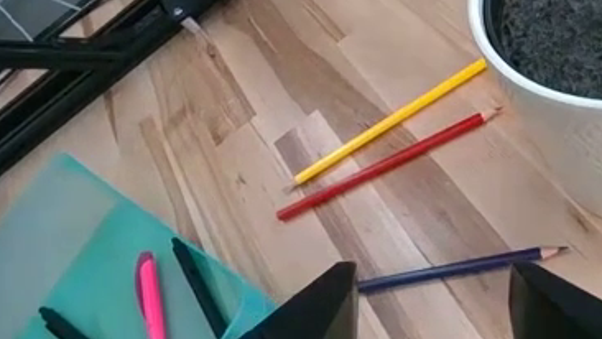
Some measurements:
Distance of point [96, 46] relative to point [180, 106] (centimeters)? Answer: Approx. 13.2 centimetres.
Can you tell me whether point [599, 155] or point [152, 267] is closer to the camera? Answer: Point [599, 155].
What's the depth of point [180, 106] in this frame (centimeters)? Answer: Approx. 53.0 centimetres.
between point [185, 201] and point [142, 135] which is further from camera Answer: Point [142, 135].
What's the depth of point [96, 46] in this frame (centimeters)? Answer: Approx. 59.3 centimetres.
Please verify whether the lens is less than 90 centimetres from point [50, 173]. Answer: Yes.
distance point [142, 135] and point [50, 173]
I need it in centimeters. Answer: Approx. 10.0 centimetres.
